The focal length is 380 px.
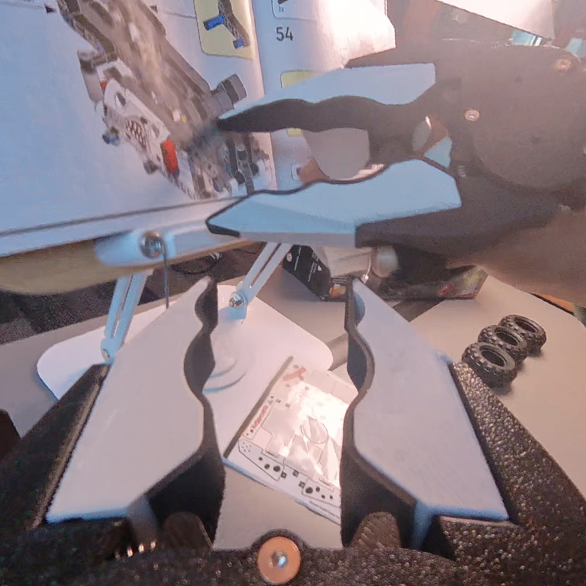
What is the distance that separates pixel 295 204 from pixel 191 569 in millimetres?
130

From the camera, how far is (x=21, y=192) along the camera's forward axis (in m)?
0.138

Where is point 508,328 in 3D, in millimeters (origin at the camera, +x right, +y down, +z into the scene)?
(269, 47, 471)

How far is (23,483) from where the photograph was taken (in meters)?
0.063

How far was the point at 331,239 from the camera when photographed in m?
0.157

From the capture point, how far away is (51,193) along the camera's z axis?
0.144 meters

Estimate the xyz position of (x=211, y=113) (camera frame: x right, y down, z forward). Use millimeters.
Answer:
(-41, -87, 195)

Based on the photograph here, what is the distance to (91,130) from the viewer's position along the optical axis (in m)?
0.154

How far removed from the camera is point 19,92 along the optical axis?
137 millimetres

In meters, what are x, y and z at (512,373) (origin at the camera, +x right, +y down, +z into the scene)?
(0.231, 0.087, 0.393)

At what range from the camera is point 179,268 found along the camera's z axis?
1253 mm

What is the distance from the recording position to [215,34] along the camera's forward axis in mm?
195

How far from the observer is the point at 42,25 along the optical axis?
0.141 m

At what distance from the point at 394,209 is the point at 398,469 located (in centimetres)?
10.6

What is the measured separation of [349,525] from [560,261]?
194mm
